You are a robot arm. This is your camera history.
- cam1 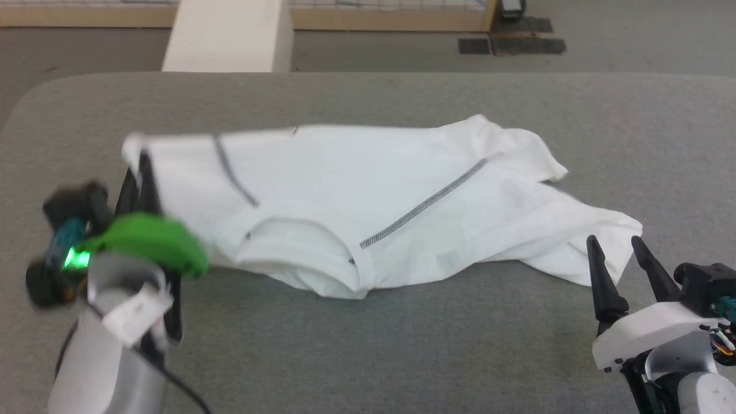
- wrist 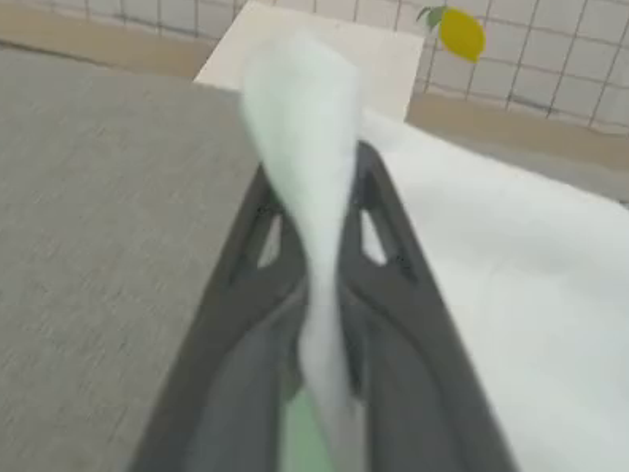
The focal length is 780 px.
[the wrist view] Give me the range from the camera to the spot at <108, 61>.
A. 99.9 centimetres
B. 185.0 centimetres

A

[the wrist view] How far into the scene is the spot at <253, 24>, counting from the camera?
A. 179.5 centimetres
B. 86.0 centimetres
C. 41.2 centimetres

B

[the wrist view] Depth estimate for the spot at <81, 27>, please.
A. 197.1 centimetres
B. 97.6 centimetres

B

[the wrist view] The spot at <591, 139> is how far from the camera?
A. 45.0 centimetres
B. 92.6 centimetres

B

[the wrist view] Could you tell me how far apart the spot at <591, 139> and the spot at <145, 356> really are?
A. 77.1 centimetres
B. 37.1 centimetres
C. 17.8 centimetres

A

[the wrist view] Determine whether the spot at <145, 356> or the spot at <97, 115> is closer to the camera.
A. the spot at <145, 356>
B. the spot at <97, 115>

A

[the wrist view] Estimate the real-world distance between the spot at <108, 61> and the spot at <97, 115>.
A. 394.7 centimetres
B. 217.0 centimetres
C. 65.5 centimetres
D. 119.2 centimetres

C

